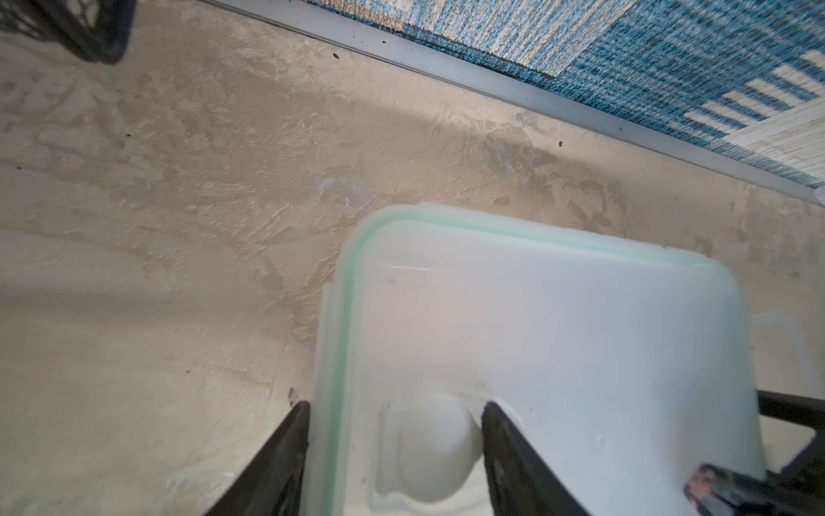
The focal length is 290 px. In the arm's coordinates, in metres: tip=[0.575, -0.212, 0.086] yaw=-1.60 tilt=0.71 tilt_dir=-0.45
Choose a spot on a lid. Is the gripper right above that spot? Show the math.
Lid: pixel (594, 330)
Going straight down, the gripper lands at: (359, 371)
Error right in the picture ≈ 0.094 m
Error up in the picture ≈ 0.022 m
Picture right, in the arm's axes = (cos(yaw), sin(yaw)) = (cos(-1.60), sin(-1.60)) = (-0.029, -1.000)
Picture up, in the arm's axes = (-sin(yaw), cos(yaw)) = (1.000, -0.029)
Move = error right * picture right + error up * picture up = 0.094 * (-0.029, -1.000) + 0.022 * (1.000, -0.029) = (0.019, -0.095) m
New position = tip + move = (0.575, -0.212) + (0.019, -0.095) = (0.594, -0.307) m
Length of the move = sqrt(0.019^2 + (-0.095)^2) = 0.097 m
Lined up (within 0.02 m)? 0.097 >= 0.02, so no
